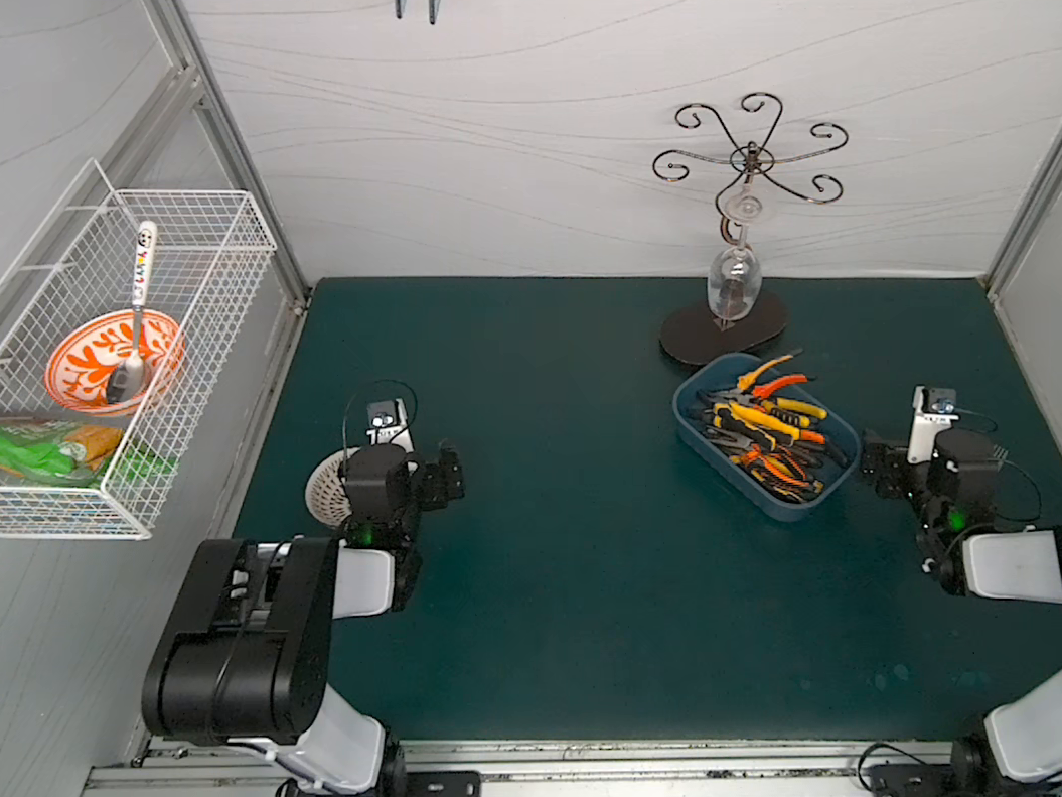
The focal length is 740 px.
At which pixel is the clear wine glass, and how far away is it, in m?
(733, 280), 1.009 m
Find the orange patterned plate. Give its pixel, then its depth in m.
(79, 366), 0.685 m
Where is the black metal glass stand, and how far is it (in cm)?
(692, 340), 115.2 cm
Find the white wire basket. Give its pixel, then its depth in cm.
(80, 388), 67.7 cm
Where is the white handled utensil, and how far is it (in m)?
(137, 366), 0.684 m
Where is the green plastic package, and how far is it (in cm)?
(91, 453), 57.0 cm
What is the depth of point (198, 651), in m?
0.46
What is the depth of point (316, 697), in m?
0.48
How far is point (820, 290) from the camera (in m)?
1.24
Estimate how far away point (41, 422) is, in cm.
61.0
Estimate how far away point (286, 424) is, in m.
1.07
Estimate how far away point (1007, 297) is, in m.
1.28
